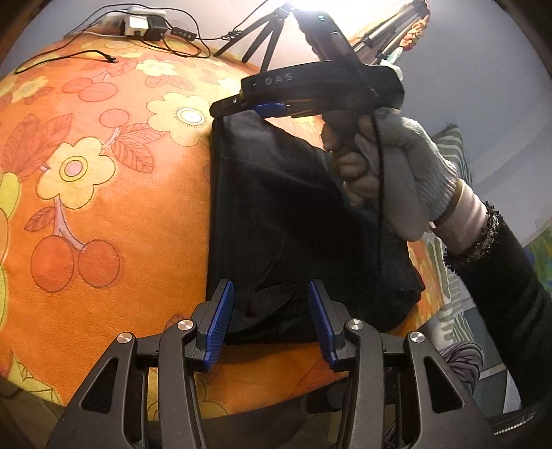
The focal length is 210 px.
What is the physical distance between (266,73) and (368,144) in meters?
0.098

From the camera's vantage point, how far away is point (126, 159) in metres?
0.133

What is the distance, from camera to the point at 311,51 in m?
0.407

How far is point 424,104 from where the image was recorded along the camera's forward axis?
1.755 feet

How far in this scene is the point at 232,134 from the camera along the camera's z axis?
0.649ft

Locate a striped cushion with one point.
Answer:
(455, 155)

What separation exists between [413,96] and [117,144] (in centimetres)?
84.4

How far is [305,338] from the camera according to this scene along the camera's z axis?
0.143 metres

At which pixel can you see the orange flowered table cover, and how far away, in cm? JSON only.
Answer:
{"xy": [103, 193], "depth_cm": 11.1}

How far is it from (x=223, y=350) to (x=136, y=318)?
5.6 centimetres

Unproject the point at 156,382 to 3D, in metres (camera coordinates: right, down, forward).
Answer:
(-0.065, 0.085, 0.082)

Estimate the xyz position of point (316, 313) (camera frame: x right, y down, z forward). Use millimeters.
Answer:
(22, 41, 98)

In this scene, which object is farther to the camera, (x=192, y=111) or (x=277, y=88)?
(x=192, y=111)

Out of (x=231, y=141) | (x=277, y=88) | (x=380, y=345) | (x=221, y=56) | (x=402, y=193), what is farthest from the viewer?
(x=221, y=56)

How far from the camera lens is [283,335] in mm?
133

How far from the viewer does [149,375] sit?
0.082 m

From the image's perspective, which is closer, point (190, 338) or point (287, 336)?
point (190, 338)

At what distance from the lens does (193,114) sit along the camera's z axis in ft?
0.669

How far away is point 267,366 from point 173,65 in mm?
404
